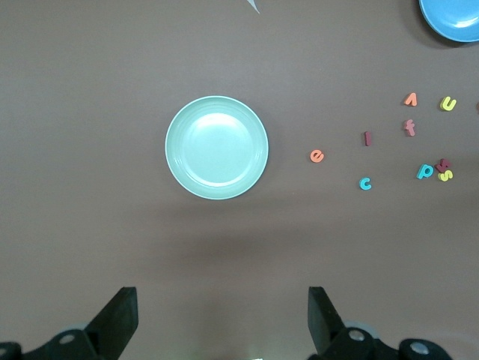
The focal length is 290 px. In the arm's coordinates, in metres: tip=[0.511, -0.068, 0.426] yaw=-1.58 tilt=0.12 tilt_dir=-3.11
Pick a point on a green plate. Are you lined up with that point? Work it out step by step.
Green plate: pixel (217, 139)
Going straight down, the gripper lands at: (235, 171)
Offset right in the picture ≈ -0.035 m
Offset up in the picture ≈ 0.064 m
Picture right, in the arm's axes = (cos(yaw), sin(yaw)) = (cos(-1.58), sin(-1.58)) = (-0.009, -1.000)
Picture up, in the arm's axes = (-sin(yaw), cos(yaw)) = (1.000, -0.009)
Move = offset right × picture right + offset up × picture up = -0.035 × (-0.009, -1.000) + 0.064 × (1.000, -0.009) = (0.064, 0.034) m
New position = tip + move = (0.511, -0.068) + (0.064, 0.034) = (0.575, -0.034) m
Distance to move = √(0.064² + 0.034²) = 0.072 m
Lined up (within 0.02 m)? 0.072 ≥ 0.02, so no
